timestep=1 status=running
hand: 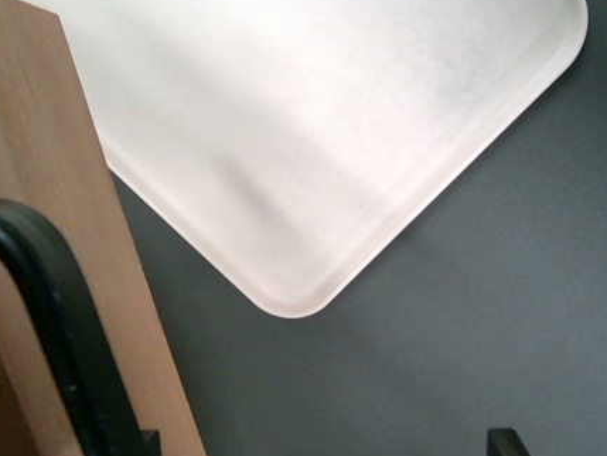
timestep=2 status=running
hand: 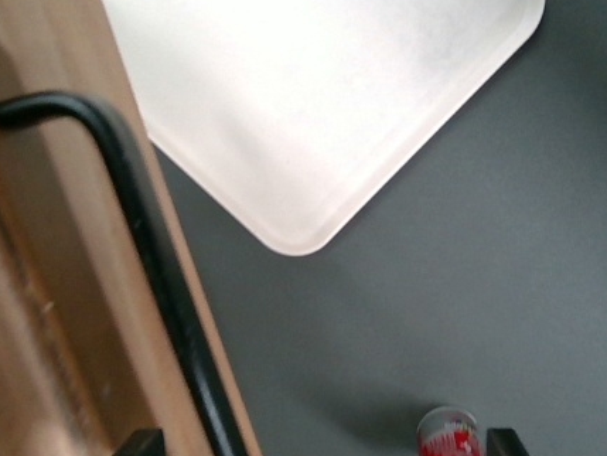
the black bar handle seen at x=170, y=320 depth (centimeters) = 16.1
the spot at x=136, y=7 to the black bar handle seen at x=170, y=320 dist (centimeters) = 31.1
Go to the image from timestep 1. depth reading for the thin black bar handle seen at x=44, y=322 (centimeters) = 10.2
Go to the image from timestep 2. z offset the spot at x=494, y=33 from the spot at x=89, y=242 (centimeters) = 19.1
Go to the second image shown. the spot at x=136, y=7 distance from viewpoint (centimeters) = 40.1
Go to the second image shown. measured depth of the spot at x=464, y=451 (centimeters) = 38.5
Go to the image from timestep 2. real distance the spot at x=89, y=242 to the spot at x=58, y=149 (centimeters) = 3.1
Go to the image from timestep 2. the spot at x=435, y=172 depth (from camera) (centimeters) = 40.0
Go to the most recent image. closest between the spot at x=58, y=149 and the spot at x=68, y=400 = spot at x=68, y=400
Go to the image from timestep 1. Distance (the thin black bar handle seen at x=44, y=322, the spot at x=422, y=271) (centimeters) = 27.5
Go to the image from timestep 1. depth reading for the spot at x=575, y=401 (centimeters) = 34.5
